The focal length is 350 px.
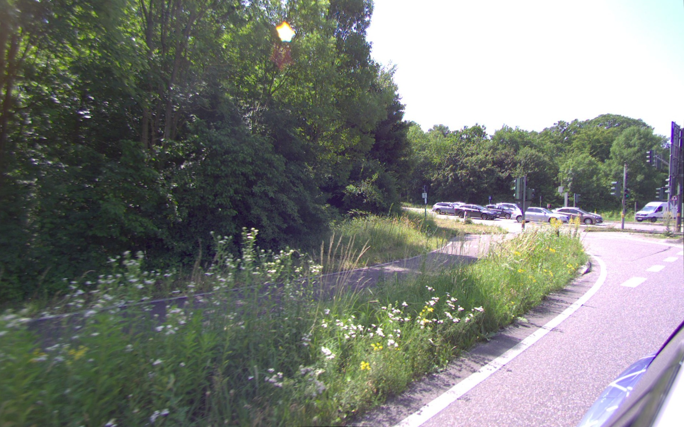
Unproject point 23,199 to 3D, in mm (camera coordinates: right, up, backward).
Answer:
(-6091, 197, -6863)

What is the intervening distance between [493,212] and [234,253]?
1304 inches

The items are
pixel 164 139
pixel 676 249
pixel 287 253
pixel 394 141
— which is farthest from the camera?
pixel 394 141

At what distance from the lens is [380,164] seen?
861 inches

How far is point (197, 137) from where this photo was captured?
296 inches

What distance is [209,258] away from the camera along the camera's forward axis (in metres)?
8.98

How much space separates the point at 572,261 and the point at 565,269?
49cm

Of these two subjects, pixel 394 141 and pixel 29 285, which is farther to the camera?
pixel 394 141

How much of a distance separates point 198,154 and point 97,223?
305cm

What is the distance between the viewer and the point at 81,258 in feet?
21.1

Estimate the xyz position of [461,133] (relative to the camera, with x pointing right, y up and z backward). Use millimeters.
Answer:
(25866, 15088, -73457)

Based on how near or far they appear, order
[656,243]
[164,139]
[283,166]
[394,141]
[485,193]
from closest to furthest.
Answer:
[164,139]
[283,166]
[656,243]
[394,141]
[485,193]

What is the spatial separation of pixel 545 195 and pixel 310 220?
5929 cm

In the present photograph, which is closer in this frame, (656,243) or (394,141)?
(656,243)

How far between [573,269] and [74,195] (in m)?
10.5

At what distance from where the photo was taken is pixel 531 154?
60067mm

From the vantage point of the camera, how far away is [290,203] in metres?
9.32

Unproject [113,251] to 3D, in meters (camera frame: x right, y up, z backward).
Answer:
(-4.65, -0.85, -7.34)

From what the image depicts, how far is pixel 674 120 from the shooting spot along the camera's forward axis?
71.8ft

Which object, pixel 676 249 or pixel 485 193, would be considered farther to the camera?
pixel 485 193

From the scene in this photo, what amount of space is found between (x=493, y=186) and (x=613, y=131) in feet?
136

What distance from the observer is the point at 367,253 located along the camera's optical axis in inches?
452

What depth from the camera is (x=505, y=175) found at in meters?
59.4
